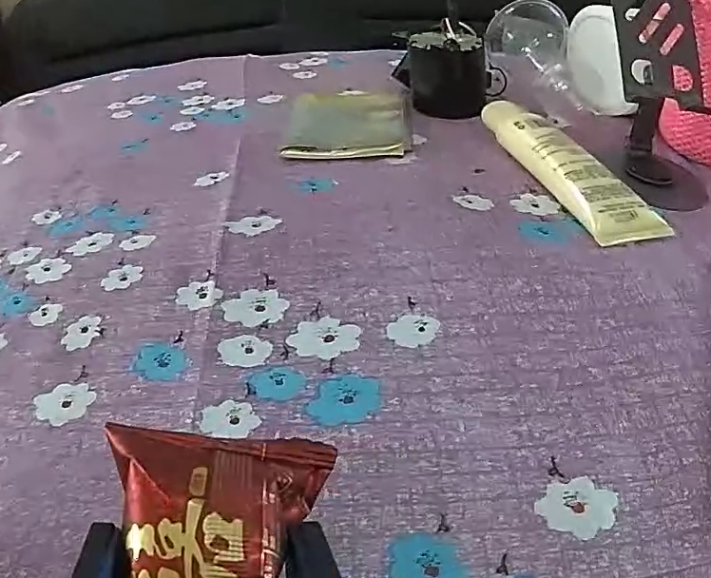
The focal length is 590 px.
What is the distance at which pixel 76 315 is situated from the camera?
245 mm

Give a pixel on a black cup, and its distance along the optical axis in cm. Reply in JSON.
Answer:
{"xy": [447, 71], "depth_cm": 39.8}

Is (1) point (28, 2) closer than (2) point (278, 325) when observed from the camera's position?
No

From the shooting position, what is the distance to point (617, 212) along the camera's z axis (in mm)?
278

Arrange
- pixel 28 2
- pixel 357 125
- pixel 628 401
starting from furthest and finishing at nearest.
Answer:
pixel 28 2
pixel 357 125
pixel 628 401

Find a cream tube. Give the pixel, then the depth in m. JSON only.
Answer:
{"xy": [575, 171], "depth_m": 0.301}

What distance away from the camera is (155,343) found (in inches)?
8.97

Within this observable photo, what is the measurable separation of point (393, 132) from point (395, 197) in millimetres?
85

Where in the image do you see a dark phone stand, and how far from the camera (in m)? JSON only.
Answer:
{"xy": [656, 105], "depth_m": 0.316}

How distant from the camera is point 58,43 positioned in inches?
53.07

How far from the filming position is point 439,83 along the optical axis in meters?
0.404

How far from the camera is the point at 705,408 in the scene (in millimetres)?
190

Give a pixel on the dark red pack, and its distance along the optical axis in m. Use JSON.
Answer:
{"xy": [214, 551], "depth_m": 0.092}

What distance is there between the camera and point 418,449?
0.184m

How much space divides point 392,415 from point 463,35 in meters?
0.322

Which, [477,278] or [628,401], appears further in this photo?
[477,278]

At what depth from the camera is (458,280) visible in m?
0.252

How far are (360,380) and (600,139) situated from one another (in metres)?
0.283

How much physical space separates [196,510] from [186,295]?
16.5cm

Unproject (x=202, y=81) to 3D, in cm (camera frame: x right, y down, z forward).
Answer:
(-13.6, -20.4, 52.6)

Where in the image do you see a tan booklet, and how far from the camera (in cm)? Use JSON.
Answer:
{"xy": [347, 124], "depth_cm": 39.4}

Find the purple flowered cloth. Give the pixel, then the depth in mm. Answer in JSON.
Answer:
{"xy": [304, 276], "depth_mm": 258}

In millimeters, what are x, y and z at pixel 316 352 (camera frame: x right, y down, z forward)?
(-15, 24, 221)
